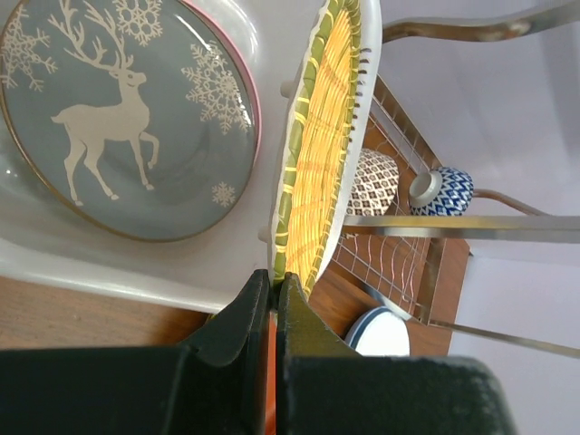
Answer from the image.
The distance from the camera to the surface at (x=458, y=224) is 0.245 meters.
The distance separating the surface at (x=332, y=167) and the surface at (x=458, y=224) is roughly 0.103 meters.
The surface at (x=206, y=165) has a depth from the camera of 0.334 meters.
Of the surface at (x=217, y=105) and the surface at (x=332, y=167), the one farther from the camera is the surface at (x=217, y=105).
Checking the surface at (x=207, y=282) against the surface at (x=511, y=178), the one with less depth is the surface at (x=207, y=282).
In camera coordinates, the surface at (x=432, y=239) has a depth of 0.672 meters.
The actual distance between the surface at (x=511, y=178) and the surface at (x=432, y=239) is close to 0.183 meters.
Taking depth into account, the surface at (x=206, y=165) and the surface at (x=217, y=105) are 0.061 meters apart.
